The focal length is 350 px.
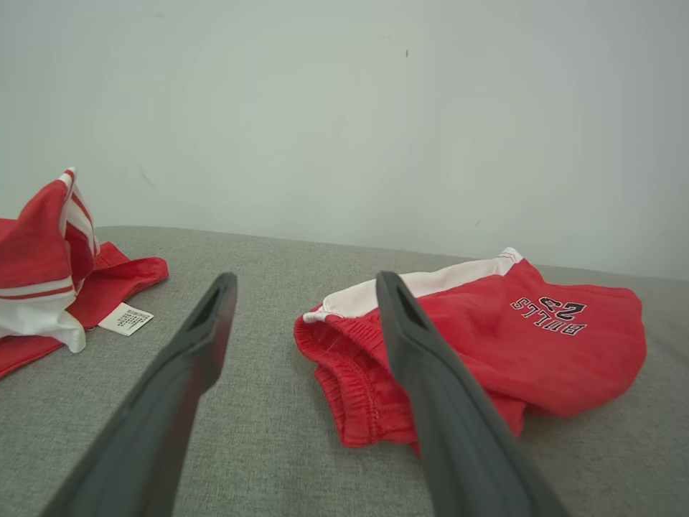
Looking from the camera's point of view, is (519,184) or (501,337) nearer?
(501,337)

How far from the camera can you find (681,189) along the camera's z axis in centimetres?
61.9

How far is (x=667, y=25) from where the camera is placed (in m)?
0.51

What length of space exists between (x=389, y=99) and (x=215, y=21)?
0.865ft

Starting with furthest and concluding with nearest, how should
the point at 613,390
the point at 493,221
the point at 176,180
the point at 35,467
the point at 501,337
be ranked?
the point at 493,221
the point at 176,180
the point at 501,337
the point at 613,390
the point at 35,467

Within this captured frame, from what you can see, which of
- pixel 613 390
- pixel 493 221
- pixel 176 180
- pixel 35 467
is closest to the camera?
pixel 35 467

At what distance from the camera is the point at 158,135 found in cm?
49.7

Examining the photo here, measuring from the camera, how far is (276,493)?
0.17 metres

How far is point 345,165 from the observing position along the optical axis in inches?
21.48

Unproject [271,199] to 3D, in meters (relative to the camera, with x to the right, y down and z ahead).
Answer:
(-0.119, -0.097, 0.556)

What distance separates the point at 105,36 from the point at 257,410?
1.776 ft

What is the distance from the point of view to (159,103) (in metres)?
0.48

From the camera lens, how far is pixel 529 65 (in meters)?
0.51

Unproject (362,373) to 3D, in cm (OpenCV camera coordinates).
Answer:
(0.9, 6.1, 19.3)

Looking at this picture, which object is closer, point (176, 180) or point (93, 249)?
point (93, 249)

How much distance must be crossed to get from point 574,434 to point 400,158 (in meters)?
0.42

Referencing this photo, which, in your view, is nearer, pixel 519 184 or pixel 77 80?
pixel 77 80

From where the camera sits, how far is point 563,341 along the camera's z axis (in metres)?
0.27

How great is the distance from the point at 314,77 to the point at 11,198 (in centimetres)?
54.0

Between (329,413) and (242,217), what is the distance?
1.383 ft

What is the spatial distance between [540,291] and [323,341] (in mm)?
245

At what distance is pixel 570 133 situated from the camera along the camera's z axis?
0.56 m

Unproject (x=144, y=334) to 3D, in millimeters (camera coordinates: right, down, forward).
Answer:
(-143, 55, 236)
